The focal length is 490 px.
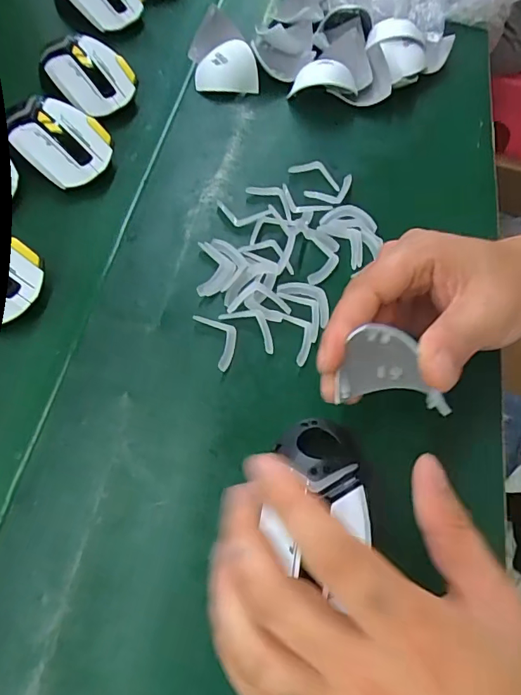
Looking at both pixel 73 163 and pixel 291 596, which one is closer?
pixel 291 596

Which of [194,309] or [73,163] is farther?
[73,163]

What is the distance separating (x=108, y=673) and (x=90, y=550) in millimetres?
63

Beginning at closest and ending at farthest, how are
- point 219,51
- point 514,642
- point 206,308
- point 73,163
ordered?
point 514,642
point 206,308
point 73,163
point 219,51

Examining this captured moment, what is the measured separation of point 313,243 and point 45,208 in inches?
8.54

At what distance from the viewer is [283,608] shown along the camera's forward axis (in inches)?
7.42

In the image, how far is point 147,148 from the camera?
435 mm

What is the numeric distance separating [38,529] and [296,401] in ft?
0.574

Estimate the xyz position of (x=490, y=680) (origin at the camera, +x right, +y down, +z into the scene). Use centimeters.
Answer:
(8.5, 12.2, 17.8)

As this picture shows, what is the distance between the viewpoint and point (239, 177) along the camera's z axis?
1.355 feet

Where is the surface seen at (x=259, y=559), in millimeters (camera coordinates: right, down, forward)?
(0, 86, 197)

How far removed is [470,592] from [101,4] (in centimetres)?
58.0

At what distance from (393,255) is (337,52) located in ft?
0.969

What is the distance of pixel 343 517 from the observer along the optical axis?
264mm

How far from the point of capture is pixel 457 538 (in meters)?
0.214

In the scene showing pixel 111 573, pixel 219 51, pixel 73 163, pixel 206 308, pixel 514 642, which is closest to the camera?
pixel 514 642

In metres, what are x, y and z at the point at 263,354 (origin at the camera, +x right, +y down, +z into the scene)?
(0.002, 0.005, 0.343)

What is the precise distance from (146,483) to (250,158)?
0.284 meters

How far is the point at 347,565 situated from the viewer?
18.1cm

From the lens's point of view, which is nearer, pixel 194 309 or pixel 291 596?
pixel 291 596

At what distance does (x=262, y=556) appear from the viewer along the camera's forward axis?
0.647 feet

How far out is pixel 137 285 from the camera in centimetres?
36.5

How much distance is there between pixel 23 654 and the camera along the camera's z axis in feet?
0.844
